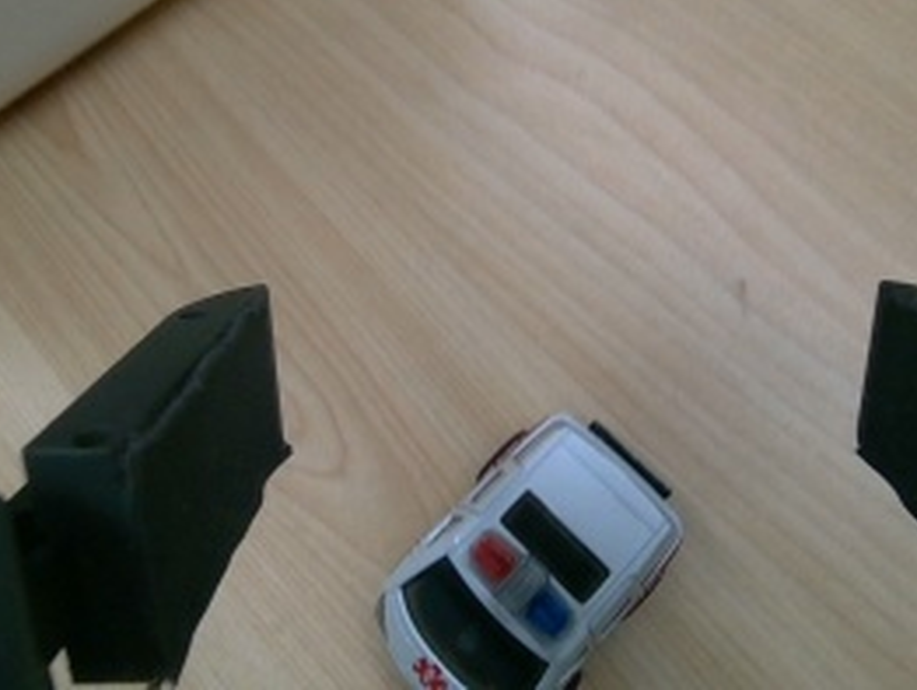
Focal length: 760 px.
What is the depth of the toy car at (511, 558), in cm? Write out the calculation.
Actual size ≈ 3.4 cm
Endpoints: (456, 510), (600, 637)
Apparent size = √((600 - 456)² + (637 - 510)²) = 192 px
Depth = focal length · actual size / apparent size = 760 · 3.4 / 192 = 13.5 cm
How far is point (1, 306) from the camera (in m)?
0.193
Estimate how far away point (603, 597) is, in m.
0.136
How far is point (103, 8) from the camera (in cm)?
20.2
